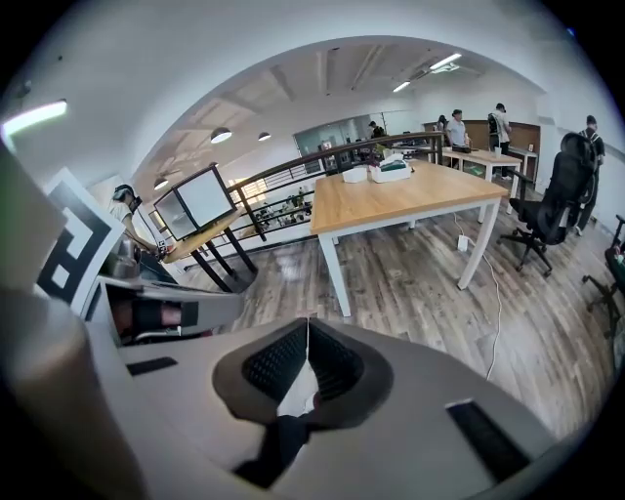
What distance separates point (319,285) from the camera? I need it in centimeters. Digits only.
130.3
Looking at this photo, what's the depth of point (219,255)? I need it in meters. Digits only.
1.684
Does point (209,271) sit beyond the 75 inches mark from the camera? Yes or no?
no
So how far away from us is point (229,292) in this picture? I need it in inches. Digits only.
58.8
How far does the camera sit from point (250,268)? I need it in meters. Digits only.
1.710
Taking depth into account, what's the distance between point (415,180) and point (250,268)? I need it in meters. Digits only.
1.784
